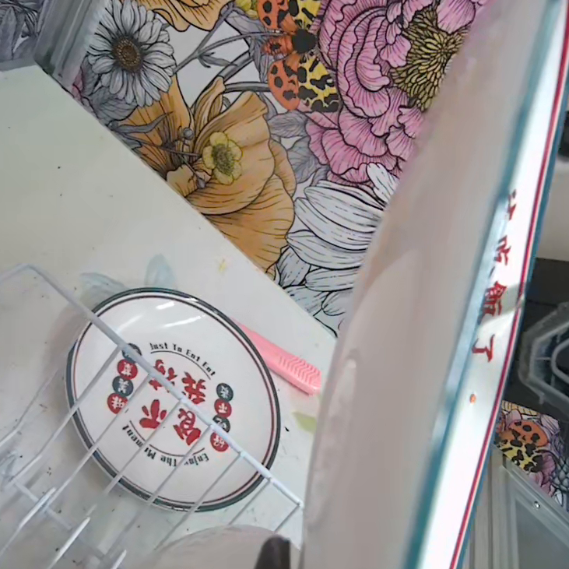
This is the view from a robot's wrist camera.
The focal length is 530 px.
Is the plate at column 149, row 445 narrow enough for gripper fingers that max out at 30 centimetres?
Yes.

In which horizontal direction must the plate at column 149, row 445 be translated to be centred in the frame?
right

